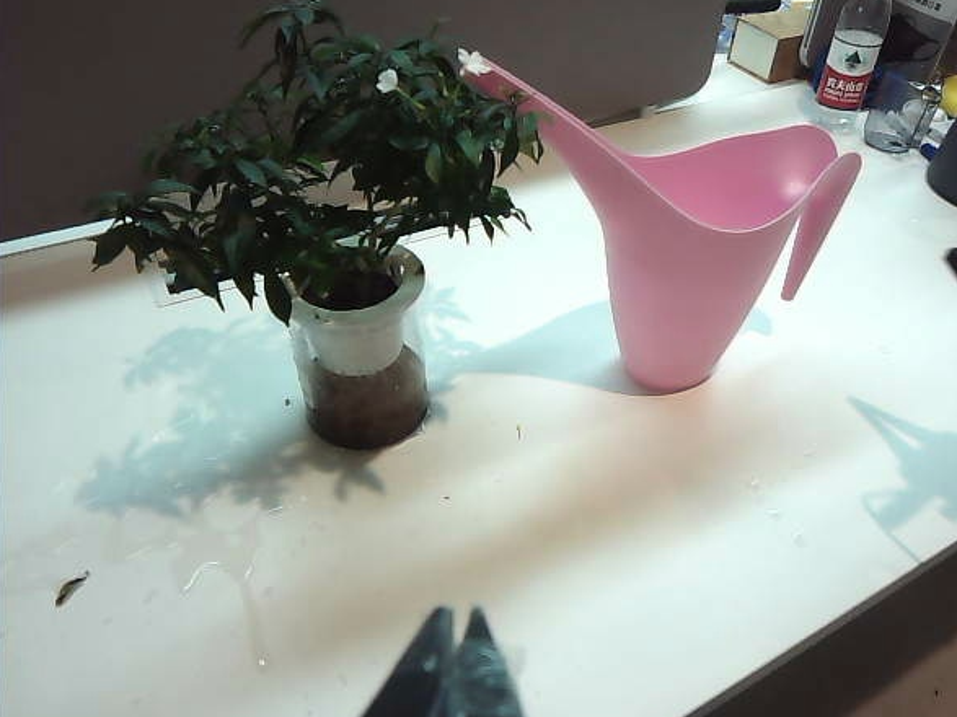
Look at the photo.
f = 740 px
the plant near (x=436, y=124) side-to-side offset:
left: 0.045 metres
gripper advance to level with the plant near (x=436, y=124):
0.341 metres
